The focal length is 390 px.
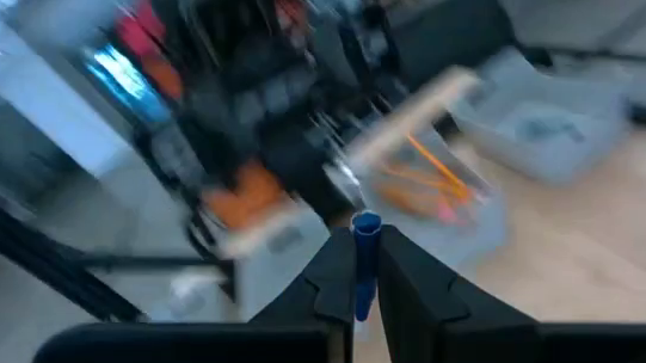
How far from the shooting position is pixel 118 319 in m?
0.58

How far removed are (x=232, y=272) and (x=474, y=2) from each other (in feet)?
5.51

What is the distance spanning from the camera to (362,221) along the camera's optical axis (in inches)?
4.06

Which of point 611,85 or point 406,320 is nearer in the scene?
point 406,320

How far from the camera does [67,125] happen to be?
4.74m

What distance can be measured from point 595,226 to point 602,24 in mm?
2272

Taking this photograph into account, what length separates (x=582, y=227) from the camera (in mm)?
401

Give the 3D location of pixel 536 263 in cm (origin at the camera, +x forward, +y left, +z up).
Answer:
(40.1, -22.3, -8.5)

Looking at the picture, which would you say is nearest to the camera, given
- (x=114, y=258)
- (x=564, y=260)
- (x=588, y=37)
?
(x=564, y=260)

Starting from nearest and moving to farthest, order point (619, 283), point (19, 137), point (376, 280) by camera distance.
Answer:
point (376, 280) < point (619, 283) < point (19, 137)

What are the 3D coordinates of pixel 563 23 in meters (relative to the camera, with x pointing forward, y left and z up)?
(2.280, -1.442, 0.952)

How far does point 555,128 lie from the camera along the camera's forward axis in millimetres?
524

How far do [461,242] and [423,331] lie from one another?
0.39 metres

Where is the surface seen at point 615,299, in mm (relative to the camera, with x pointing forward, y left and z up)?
(336, -257, -103)

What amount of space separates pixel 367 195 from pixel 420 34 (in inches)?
61.77

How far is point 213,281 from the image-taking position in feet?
1.92

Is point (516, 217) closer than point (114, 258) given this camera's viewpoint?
Yes

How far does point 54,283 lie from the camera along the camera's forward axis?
536 mm

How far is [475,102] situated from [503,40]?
56.53 inches

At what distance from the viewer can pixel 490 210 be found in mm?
407

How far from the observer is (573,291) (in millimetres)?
360

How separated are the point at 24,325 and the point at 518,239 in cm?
434.9

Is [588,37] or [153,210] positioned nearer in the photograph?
[588,37]
